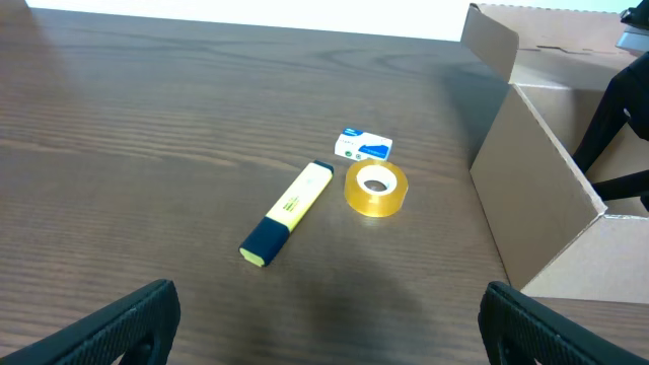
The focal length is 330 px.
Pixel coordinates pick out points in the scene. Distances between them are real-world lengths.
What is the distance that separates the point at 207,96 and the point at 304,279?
27.1cm

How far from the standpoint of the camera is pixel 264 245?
0.799ft

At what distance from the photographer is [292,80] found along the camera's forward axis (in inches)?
17.33

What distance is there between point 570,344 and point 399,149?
0.301 meters

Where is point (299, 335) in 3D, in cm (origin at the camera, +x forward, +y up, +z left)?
(21.6, -10.0, 1.8)

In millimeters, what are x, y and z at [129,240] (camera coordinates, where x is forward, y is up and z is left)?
(257, -46, 155)

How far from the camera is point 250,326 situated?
0.713 ft

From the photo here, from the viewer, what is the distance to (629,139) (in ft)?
0.929

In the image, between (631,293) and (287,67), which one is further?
(287,67)

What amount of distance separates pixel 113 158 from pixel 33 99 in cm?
16.3

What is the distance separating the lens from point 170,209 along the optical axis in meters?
0.281

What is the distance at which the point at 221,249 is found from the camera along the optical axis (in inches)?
10.08

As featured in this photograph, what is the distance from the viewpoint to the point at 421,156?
1.143 feet

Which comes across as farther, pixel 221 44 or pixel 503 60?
pixel 221 44

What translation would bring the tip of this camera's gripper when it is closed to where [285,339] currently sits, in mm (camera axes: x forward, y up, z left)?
(118, -68, 26)

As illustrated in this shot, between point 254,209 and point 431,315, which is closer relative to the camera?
point 431,315

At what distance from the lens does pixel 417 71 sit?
480 mm

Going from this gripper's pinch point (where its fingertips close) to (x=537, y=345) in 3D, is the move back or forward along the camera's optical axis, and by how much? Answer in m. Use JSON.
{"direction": "back", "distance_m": 0.024}

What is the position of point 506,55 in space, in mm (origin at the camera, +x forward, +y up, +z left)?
(265, 103, -146)

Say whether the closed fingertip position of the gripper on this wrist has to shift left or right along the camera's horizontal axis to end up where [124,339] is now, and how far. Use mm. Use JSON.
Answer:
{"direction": "left", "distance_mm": 45}

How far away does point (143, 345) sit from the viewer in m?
0.082

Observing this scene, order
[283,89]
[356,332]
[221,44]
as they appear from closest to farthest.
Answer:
1. [356,332]
2. [283,89]
3. [221,44]

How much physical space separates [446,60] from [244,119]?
0.335m

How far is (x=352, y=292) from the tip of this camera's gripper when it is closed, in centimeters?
15.2

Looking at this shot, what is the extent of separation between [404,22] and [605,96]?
0.427m

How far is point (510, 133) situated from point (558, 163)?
60mm

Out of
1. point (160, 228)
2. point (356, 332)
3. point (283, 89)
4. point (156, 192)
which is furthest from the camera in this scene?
point (283, 89)
